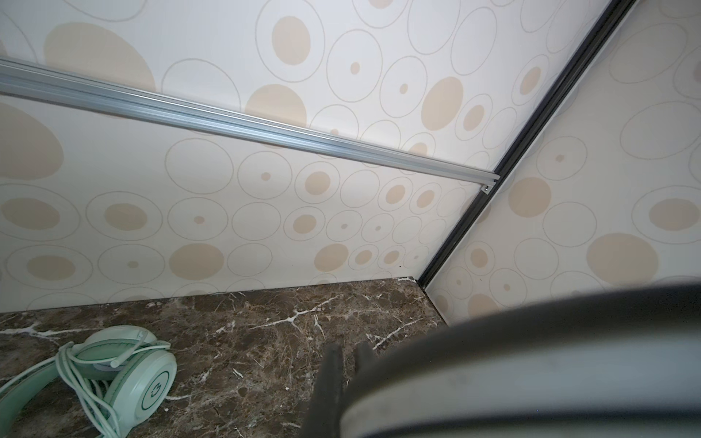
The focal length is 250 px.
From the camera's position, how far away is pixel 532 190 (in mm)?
676

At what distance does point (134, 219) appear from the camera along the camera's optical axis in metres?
0.446

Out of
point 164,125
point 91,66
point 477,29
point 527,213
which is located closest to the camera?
point 91,66

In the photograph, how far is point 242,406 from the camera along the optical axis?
0.461 m

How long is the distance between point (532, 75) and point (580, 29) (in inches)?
4.90

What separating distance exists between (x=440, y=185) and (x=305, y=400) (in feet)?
1.947

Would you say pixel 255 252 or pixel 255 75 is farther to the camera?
pixel 255 252

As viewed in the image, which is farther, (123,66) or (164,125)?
(164,125)

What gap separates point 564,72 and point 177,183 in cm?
89.7

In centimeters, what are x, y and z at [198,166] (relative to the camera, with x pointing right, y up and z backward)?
(-26.3, 8.6, -43.3)

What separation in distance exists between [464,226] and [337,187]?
1.624 ft

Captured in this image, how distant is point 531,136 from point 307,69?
624 millimetres

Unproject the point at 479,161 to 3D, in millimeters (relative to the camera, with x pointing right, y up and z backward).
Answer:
(373, 150, -691)

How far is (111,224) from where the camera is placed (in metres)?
0.436

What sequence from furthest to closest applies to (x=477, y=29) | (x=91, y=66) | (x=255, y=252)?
(x=255, y=252), (x=477, y=29), (x=91, y=66)

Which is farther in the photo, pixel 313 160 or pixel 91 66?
pixel 313 160

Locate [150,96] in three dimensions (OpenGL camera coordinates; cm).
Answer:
(-26.7, 15.5, -33.1)

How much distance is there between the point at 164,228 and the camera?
18.78 inches

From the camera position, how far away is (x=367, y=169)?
571 millimetres

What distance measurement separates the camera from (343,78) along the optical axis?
42.9 centimetres

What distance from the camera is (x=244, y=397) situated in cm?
47.1

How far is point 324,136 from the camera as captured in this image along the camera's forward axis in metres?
0.449

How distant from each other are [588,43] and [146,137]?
929 mm
